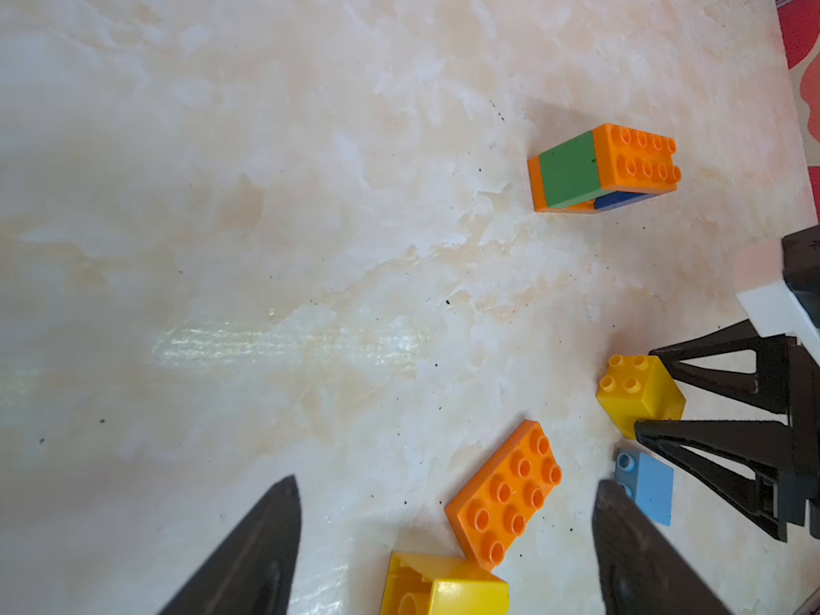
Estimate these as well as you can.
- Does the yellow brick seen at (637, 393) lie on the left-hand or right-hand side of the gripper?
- Right, no doubt.
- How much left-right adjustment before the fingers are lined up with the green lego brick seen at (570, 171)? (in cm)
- 7.0 centimeters right, approximately.
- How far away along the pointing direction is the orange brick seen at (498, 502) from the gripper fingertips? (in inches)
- Estimated 2.9 inches.
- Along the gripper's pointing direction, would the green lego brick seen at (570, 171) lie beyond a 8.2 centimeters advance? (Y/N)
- Y
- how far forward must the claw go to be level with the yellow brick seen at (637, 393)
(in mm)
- Roughly 135 millimeters.
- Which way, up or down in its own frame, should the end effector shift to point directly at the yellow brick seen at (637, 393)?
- It's down in the gripper's frame.
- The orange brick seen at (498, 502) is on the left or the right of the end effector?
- It's right for the orange brick seen at (498, 502).
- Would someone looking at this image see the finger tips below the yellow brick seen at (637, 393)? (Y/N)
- Y.
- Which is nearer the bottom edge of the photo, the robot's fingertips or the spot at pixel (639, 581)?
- The spot at pixel (639, 581) is closer to the bottom edge than the robot's fingertips.
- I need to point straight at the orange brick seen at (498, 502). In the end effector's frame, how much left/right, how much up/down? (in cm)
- You'd move 2.4 centimeters right and 10.6 centimeters down.
